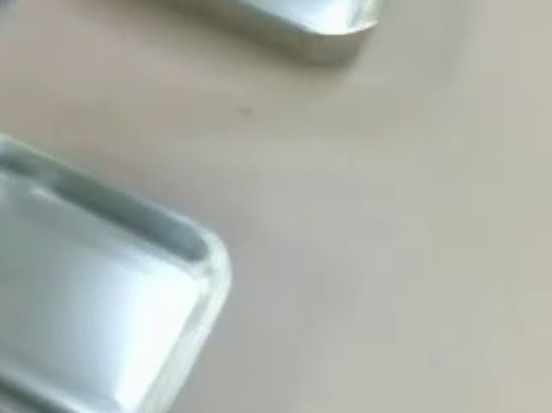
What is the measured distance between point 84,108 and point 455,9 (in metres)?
0.252

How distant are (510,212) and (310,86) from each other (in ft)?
0.472

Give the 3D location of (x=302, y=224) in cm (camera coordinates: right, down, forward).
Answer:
(1.6, 1.0, 42.6)

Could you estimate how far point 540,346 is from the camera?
16.44 inches

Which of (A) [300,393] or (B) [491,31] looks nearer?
(A) [300,393]

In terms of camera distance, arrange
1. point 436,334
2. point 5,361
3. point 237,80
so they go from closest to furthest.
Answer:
point 5,361, point 436,334, point 237,80

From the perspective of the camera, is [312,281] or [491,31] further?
[491,31]

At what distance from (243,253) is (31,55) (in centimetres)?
18.2

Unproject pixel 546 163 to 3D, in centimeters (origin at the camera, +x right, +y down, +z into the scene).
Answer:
(17.4, -2.9, 45.2)

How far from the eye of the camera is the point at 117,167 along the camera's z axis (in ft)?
1.391

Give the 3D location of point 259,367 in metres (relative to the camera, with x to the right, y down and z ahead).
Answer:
(-0.008, 0.088, 0.400)

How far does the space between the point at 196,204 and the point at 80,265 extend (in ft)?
0.246

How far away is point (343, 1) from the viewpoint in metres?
0.468

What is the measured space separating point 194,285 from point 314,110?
131mm

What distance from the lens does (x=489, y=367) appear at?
41.1 centimetres

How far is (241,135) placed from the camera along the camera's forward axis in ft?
1.435

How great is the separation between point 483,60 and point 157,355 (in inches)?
10.98

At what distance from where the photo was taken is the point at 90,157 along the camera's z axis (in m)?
0.424

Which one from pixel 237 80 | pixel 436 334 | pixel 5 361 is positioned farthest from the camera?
pixel 237 80

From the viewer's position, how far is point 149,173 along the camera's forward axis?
425 millimetres

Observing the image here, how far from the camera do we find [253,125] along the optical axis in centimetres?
44.0

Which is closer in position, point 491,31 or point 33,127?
point 33,127

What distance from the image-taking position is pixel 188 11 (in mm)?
457
